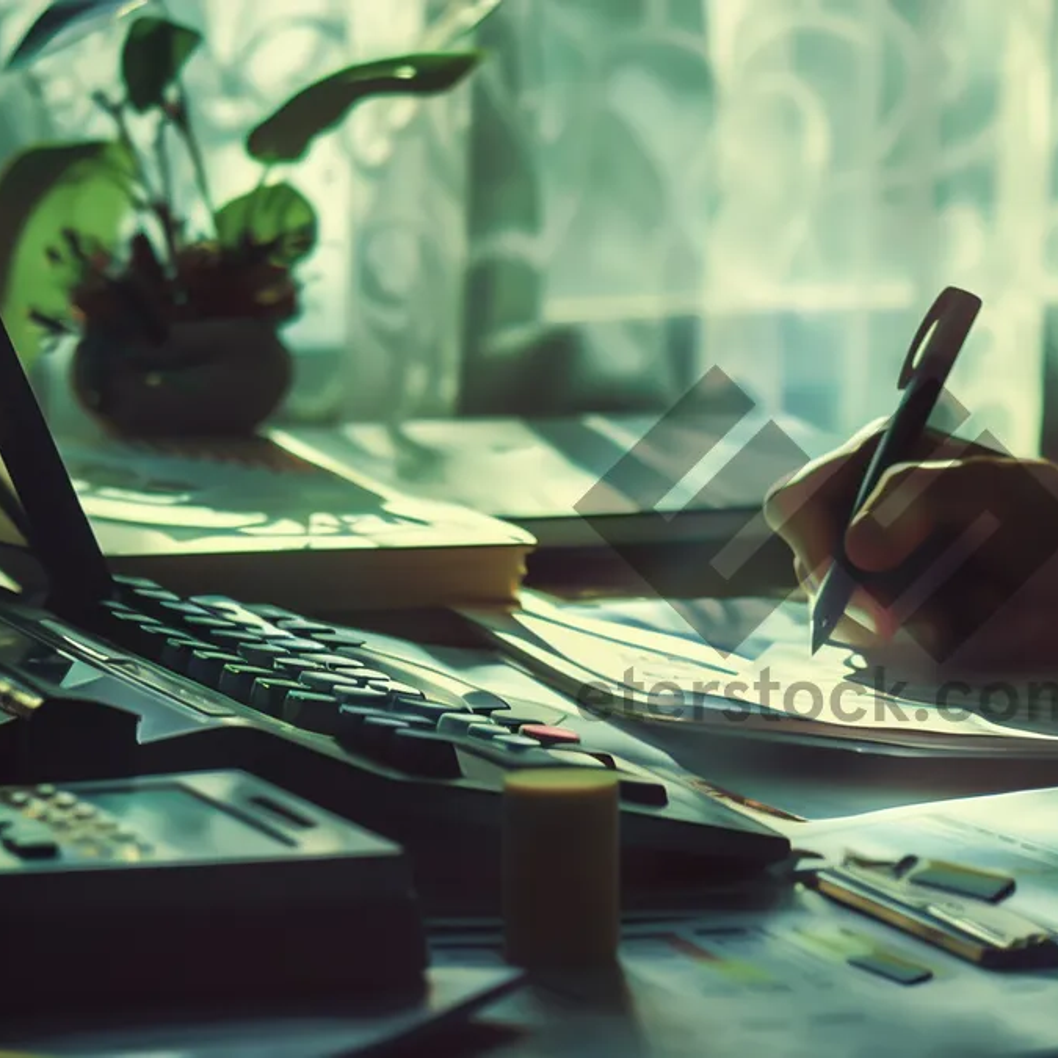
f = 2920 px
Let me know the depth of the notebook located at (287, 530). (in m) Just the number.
1.125

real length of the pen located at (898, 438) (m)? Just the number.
0.145

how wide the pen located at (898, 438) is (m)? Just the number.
0.014

